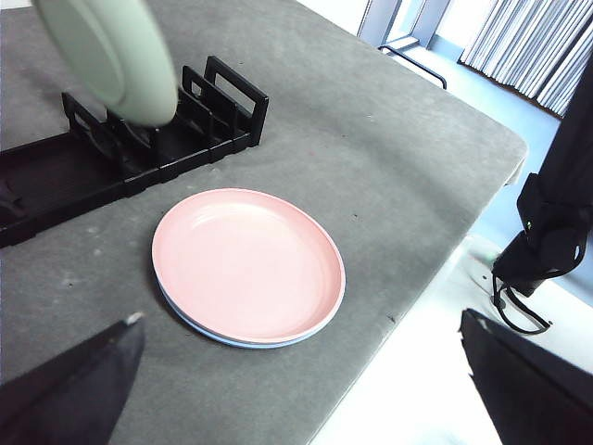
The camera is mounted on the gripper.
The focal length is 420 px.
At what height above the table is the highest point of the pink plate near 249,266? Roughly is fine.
3 cm

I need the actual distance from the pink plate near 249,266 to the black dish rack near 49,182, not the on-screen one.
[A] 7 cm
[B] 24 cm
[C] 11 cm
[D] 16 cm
[B] 24 cm

